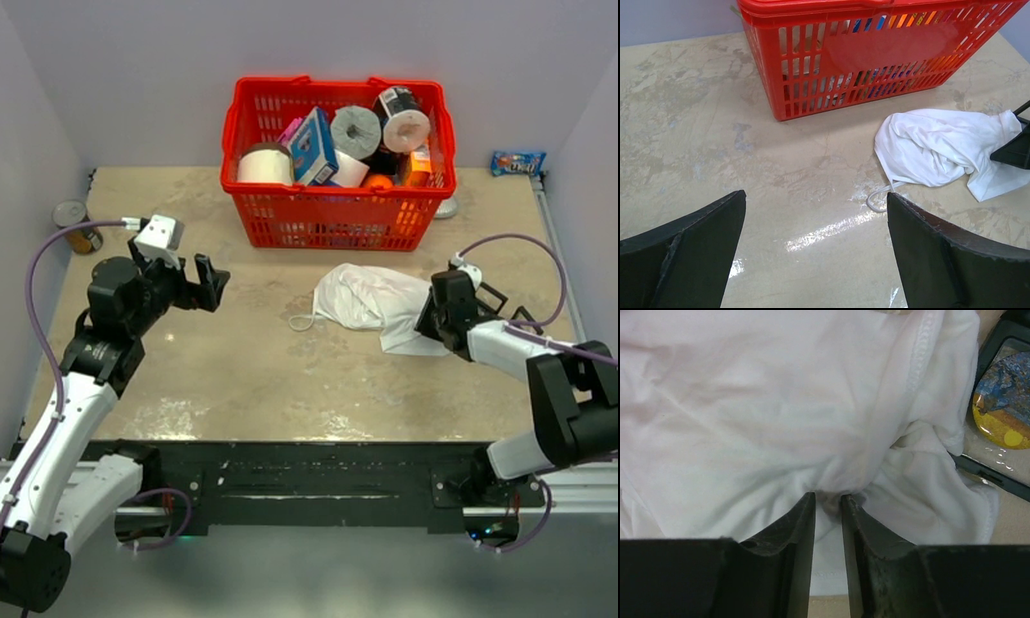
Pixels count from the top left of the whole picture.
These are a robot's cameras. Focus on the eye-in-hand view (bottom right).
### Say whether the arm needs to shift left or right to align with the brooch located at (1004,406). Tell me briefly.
It's right for the brooch located at (1004,406).

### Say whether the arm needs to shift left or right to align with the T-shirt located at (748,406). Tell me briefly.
It's left for the T-shirt located at (748,406).

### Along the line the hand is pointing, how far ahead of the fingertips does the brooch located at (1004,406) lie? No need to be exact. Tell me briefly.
Around 13 mm forward.

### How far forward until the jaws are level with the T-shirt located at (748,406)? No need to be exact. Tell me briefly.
Around 28 mm forward.

